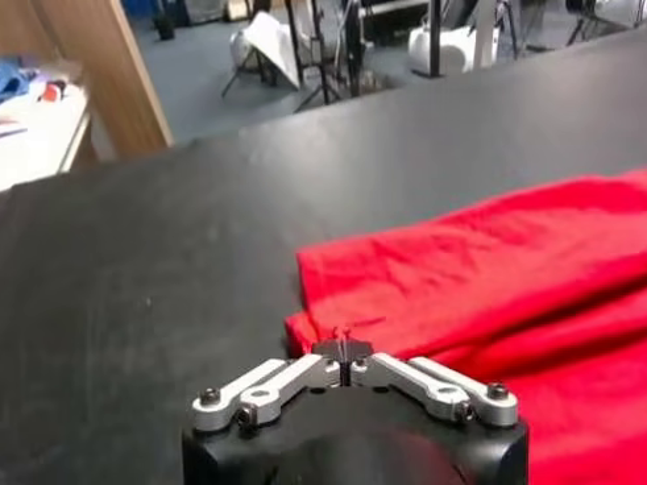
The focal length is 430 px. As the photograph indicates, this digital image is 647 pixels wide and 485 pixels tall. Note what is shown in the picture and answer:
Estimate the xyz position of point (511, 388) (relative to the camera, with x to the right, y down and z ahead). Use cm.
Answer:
(10.0, 7.7, 22.9)

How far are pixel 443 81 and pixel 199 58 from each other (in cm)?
414.2

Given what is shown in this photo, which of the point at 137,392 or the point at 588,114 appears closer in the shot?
the point at 137,392

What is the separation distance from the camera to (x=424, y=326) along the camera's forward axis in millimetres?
263

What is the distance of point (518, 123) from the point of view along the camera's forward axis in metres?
0.486

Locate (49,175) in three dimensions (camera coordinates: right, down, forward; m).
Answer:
(-0.379, -0.092, 0.595)

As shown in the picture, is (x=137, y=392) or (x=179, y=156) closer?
(x=137, y=392)

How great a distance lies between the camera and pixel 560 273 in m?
0.256

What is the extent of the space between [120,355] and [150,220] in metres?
0.170

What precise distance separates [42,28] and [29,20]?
1.20 inches

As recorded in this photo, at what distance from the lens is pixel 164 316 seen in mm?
319

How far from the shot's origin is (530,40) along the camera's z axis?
3.109 m

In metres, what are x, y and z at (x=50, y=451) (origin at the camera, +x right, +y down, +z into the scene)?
(-0.155, 0.119, 0.243)

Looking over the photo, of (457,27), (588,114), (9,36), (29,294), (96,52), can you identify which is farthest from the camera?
(457,27)

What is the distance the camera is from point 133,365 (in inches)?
11.25

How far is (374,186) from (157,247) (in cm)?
21.2

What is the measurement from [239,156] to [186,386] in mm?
314

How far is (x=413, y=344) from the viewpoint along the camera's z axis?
0.260 m

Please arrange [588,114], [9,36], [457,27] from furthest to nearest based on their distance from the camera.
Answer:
1. [457,27]
2. [9,36]
3. [588,114]

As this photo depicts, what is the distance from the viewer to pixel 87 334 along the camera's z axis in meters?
0.314

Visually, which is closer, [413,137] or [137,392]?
[137,392]

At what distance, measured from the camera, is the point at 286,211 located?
41.1 centimetres

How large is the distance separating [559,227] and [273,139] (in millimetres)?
346
